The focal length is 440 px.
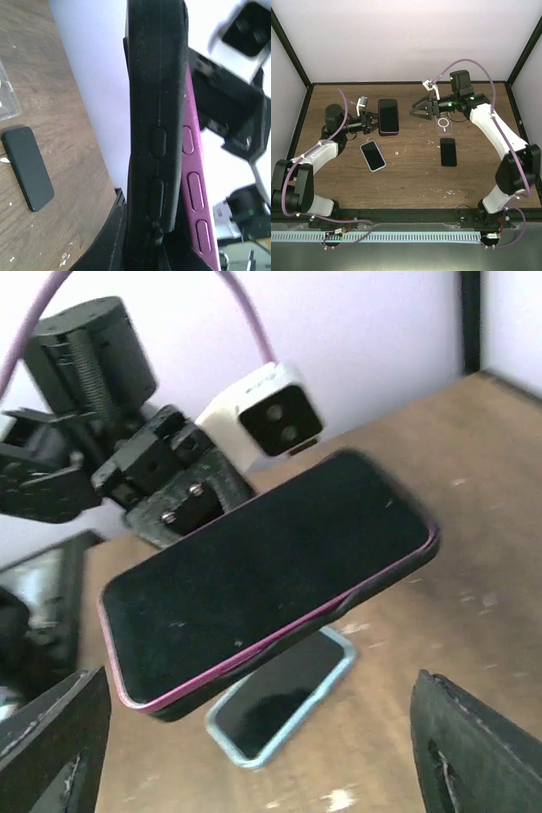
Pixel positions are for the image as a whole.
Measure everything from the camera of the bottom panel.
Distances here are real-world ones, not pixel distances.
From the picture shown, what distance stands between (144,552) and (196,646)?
1.726ft

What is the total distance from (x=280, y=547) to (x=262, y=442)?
0.093 meters

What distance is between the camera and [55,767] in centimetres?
7.2

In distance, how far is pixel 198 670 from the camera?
173mm

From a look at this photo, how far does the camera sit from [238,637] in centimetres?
17.7

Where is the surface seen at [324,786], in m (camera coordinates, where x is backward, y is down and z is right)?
(-0.372, 0.207, 0.045)

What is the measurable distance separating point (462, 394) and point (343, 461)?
578 mm

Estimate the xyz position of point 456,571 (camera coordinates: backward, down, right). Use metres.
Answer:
(-0.476, 0.032, 0.199)

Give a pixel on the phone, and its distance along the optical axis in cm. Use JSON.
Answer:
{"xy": [263, 581], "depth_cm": 18.8}

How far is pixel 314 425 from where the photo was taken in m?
0.263

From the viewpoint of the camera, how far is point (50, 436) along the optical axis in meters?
0.319

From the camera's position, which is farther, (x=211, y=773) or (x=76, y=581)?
(x=76, y=581)

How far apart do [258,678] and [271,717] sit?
45 millimetres

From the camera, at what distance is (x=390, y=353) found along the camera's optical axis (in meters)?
0.736

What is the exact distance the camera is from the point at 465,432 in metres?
0.628

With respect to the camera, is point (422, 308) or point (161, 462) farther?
point (422, 308)

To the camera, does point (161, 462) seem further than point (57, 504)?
No

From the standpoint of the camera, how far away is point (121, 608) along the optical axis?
20.0 centimetres
